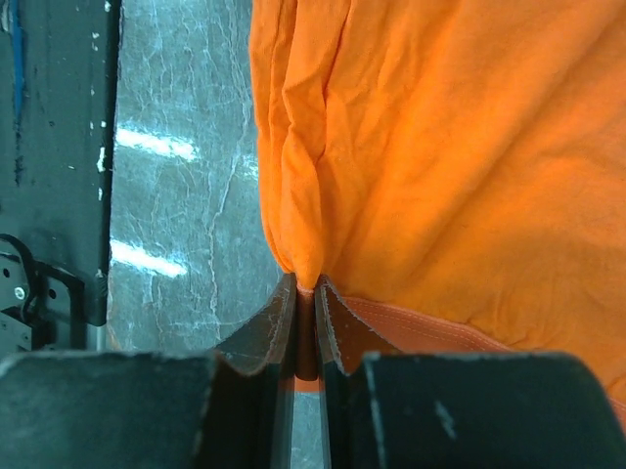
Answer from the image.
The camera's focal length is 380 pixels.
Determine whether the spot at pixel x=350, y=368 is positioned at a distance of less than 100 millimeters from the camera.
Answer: Yes.
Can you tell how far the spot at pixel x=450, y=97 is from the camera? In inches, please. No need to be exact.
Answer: 5 inches.
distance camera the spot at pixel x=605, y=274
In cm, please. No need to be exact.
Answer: 12 centimeters.
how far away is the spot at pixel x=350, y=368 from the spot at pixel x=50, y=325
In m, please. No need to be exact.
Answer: 0.24 meters.
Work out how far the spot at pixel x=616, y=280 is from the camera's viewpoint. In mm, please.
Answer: 120 millimeters.
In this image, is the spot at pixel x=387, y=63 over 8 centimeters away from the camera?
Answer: Yes.
